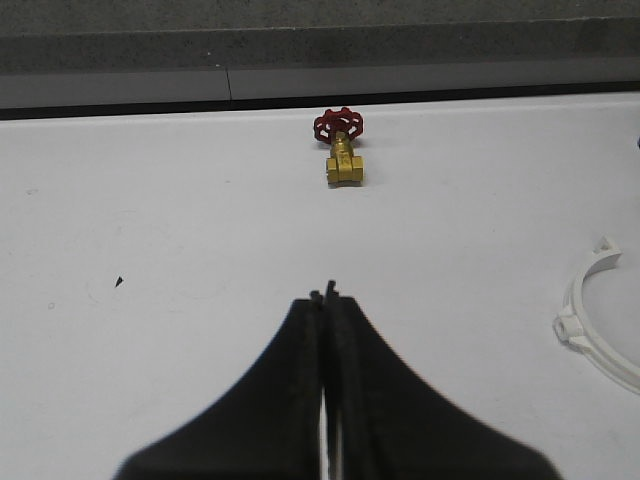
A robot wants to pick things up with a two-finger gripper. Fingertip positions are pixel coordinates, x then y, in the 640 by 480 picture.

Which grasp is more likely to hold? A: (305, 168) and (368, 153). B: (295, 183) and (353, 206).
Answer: A

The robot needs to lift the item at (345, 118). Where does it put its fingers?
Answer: [[319, 153], [361, 150]]

